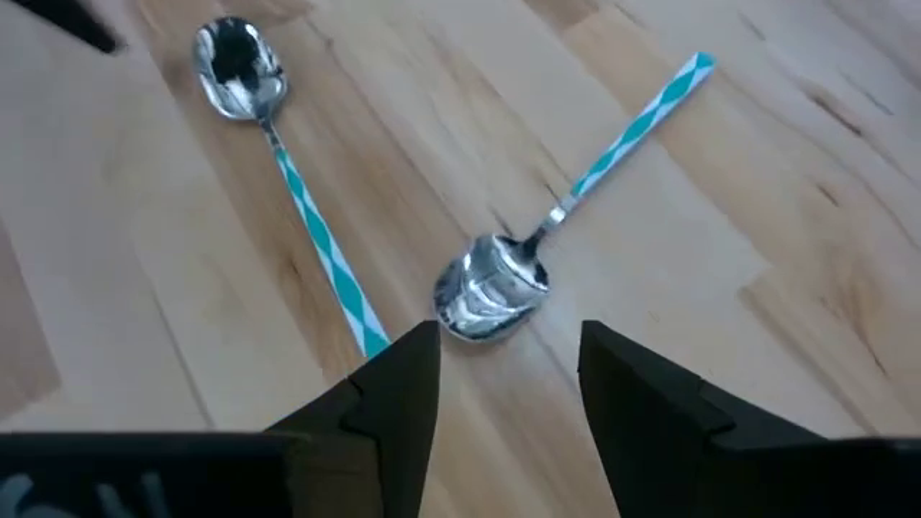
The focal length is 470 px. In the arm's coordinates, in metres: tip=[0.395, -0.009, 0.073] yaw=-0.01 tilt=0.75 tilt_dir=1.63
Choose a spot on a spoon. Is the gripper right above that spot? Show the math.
Spoon: at (494, 282)
Going straight down, the gripper lands at: (510, 382)
Error right in the image ≈ -0.005 m
Error up in the image ≈ 0.033 m
Image right, in the arm's axes = (cos(yaw), sin(yaw)) = (cos(-0.01), sin(-0.01)) = (1.000, -0.010)
Image up, in the arm's axes = (-sin(yaw), cos(yaw)) = (0.010, 1.000)
Move = error right · image right + error up · image up = -0.005 · (1.000, -0.010) + 0.033 · (0.010, 1.000) = (-0.005, 0.033) m
Goal = tip + move = (0.395, -0.009) + (-0.005, 0.033) = (0.390, 0.024) m
Distance to move = √((-0.005)² + 0.033²) = 0.033 m
Lined up (within 0.02 m)? 0.033 ≥ 0.02, so no
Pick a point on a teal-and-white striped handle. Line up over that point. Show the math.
Teal-and-white striped handle: at (695, 71)
Going straight down, the gripper lands at: (510, 382)
Error right in the image ≈ 0.088 m
Error up in the image ≈ 0.135 m
Image right, in the arm's axes = (cos(yaw), sin(yaw)) = (cos(-0.01), sin(-0.01)) = (1.000, -0.010)
Image up, in the arm's axes = (-sin(yaw), cos(yaw)) = (0.010, 1.000)
Move = error right · image right + error up · image up = 0.088 · (1.000, -0.010) + 0.135 · (0.010, 1.000) = (0.089, 0.134) m
Goal = tip + move = (0.395, -0.009) + (0.089, 0.134) = (0.484, 0.125) m
Distance to move = √(0.089² + 0.134²) = 0.161 m
Lined up to begin with (within 0.02 m)? 0.161 ≥ 0.02, so no
